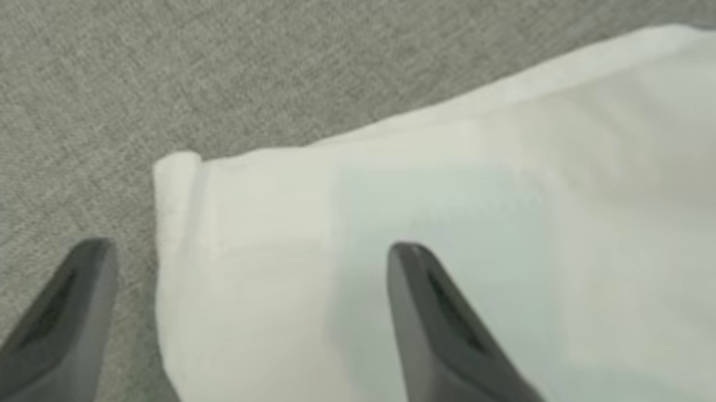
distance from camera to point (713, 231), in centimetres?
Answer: 12.5 centimetres
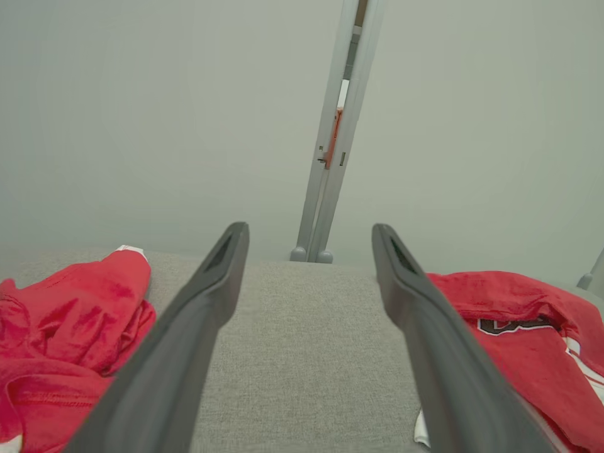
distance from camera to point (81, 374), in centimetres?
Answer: 21.1 centimetres
